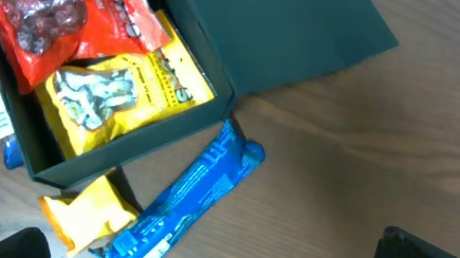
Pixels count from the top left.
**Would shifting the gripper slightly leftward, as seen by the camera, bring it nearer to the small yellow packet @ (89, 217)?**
Yes.

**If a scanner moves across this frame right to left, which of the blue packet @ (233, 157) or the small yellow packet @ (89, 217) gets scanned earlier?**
The blue packet.

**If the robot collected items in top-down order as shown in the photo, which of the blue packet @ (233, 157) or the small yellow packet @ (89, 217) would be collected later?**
The small yellow packet.

